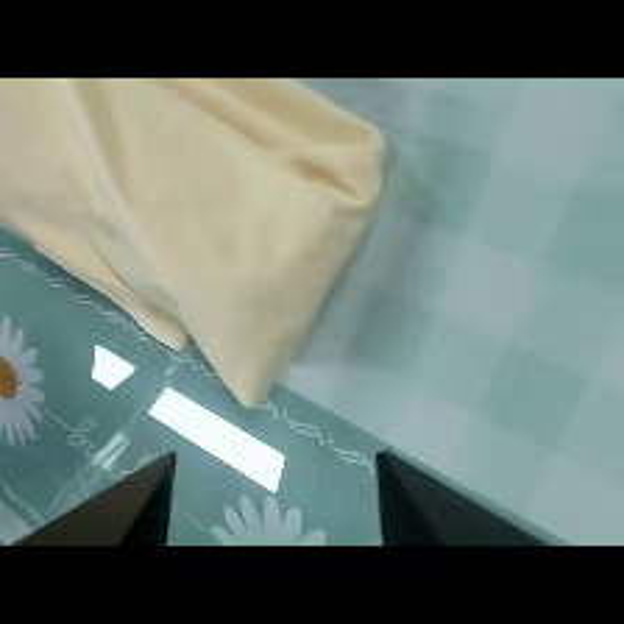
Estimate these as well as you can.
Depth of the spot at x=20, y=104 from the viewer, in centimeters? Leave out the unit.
46.2

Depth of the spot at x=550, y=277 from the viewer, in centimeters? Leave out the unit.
28.2

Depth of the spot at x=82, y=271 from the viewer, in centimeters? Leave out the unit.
46.0

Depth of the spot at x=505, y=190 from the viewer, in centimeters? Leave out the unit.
28.7

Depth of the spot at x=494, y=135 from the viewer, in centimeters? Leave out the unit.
28.5

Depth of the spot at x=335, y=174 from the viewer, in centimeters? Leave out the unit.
32.9

